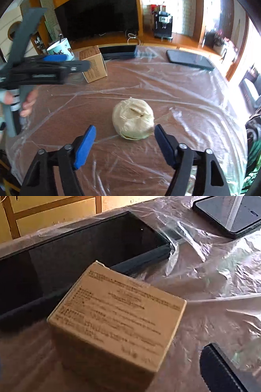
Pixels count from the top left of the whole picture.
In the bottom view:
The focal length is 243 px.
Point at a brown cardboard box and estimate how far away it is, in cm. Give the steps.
Location: (117, 323)
Endpoints: (56, 305), (166, 354)
Size in the image = √((166 − 56)² + (354 − 305)²) = 120 px
Physical size ≈ 5.6 cm
Distance = focal length × physical size ÷ size in the image = 243 × 5.6 ÷ 120 = 11.3 cm
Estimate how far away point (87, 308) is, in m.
0.115
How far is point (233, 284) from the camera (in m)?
0.192
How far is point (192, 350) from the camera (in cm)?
15.7
